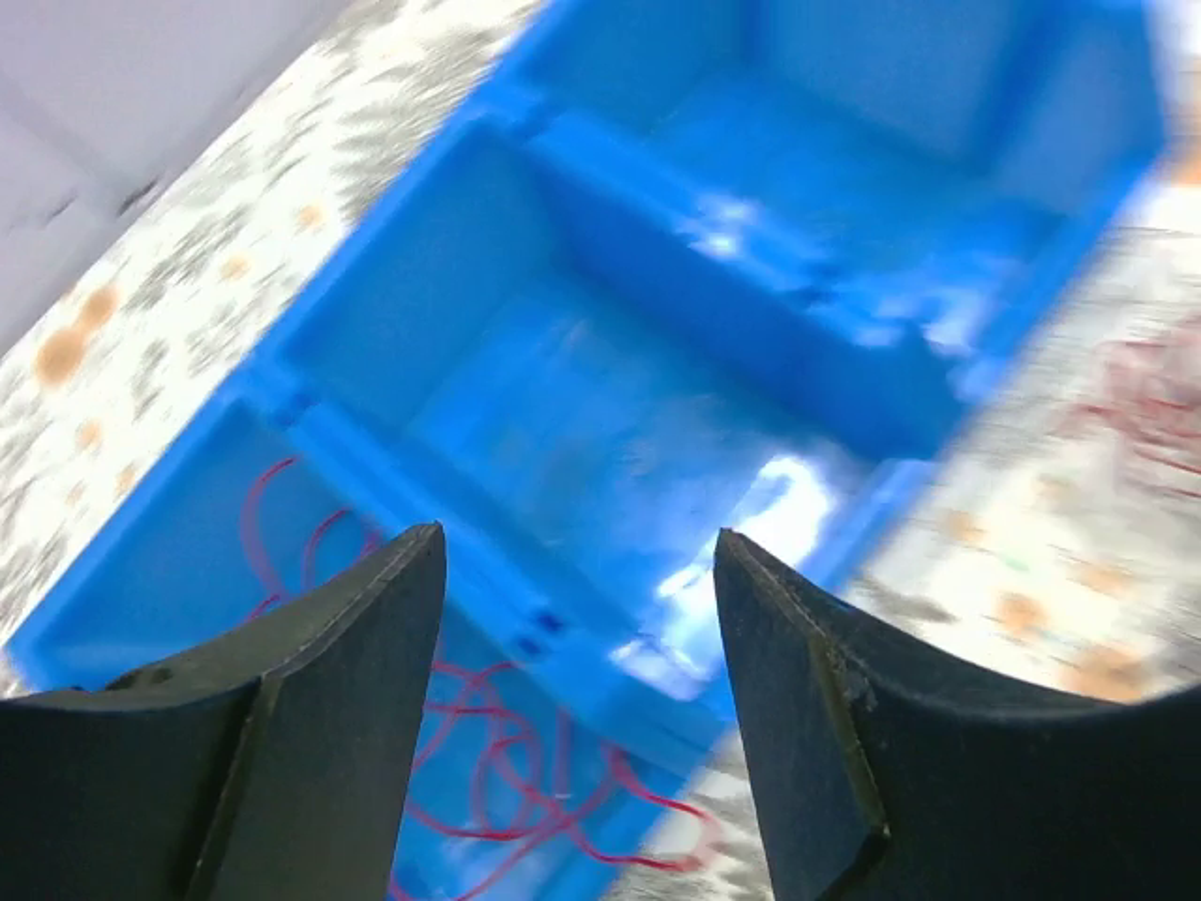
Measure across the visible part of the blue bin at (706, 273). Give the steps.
Physical size ≈ 24.0 cm
Edge pixels: (394, 186), (853, 568)
Apparent size = √((853 - 394)² + (568 - 186)²) = 597 px
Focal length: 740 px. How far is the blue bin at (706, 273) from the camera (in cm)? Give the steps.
Distance = focal length × physical size / apparent size = 740 × 24.0 / 597 = 29.7 cm
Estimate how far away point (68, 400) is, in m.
0.469
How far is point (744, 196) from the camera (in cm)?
38.6
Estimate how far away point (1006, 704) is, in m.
0.064
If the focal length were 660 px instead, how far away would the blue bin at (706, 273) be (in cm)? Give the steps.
Distance = focal length × physical size / apparent size = 660 × 24.0 / 597 = 26.5 cm
